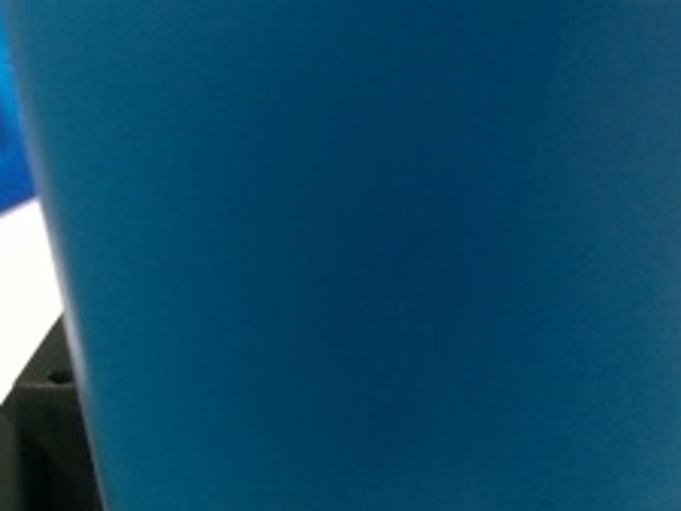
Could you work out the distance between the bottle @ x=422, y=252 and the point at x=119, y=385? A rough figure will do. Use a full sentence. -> The point at x=119, y=385 lies at a distance from the bottle @ x=422, y=252 of about 3cm.
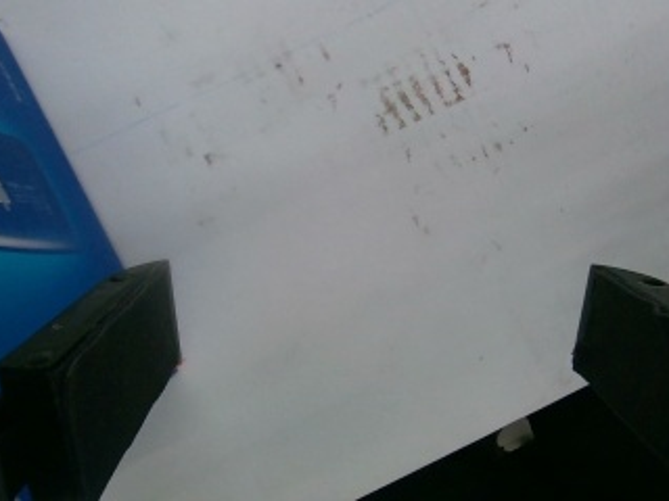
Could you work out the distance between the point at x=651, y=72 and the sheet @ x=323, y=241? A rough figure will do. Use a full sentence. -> The sheet @ x=323, y=241 lies at a distance from the point at x=651, y=72 of about 26cm.
